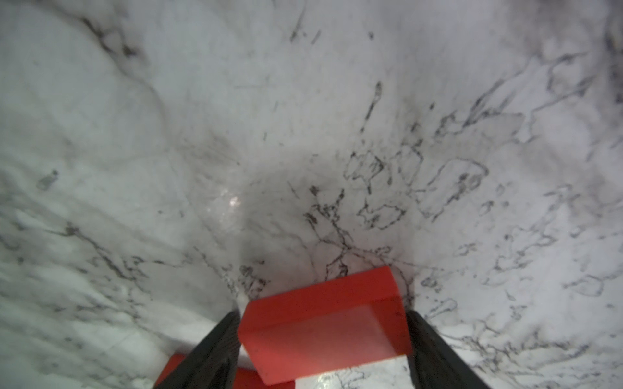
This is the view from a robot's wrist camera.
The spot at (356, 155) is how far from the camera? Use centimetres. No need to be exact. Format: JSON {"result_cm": 7}
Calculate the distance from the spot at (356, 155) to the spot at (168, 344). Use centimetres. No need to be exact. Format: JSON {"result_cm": 11}
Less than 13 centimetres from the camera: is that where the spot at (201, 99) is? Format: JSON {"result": true}
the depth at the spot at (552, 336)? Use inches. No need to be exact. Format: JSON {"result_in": 4}
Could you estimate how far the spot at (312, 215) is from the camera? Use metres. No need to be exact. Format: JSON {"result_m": 0.07}
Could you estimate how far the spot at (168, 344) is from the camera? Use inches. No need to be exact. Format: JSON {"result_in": 4}
